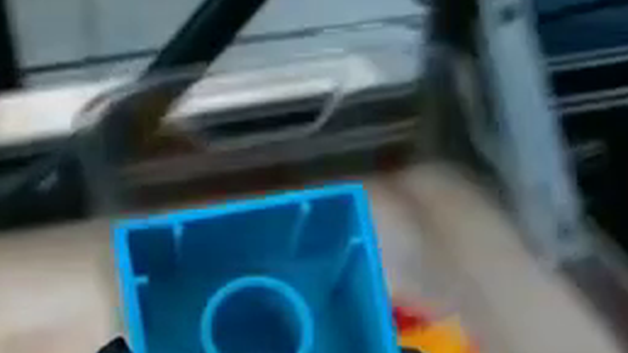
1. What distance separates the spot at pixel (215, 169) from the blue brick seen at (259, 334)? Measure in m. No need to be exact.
The distance is about 0.36 meters.
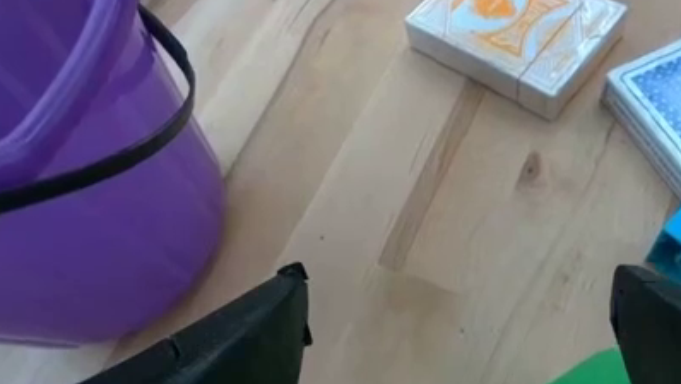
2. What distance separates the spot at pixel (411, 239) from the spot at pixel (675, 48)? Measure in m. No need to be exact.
The distance is about 0.15 meters.
